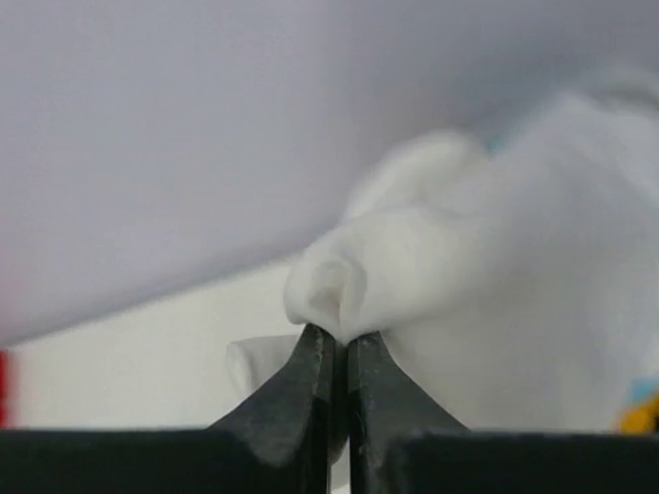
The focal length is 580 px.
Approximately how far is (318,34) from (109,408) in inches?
19.87

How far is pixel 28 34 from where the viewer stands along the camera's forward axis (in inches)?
15.95

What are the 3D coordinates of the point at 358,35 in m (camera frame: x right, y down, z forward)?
(0.022, -0.158, 0.434)

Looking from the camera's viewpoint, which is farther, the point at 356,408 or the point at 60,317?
the point at 60,317

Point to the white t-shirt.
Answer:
(537, 263)

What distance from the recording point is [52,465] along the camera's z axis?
0.108 ft

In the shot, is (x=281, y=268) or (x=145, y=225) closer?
(x=145, y=225)

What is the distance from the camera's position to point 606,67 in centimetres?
48.9

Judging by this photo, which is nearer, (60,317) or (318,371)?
(318,371)

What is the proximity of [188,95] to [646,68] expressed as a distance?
0.392m

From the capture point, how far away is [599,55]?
0.478 metres

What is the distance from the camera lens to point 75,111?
46.9 cm

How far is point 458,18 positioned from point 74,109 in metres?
0.308

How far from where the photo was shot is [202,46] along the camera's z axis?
42.8 cm

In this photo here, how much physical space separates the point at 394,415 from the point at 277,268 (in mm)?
616

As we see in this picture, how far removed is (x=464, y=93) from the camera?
1.631ft

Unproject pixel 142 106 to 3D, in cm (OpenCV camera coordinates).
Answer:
(-15.1, -11.3, 47.3)

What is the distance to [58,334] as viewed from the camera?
2.558 feet
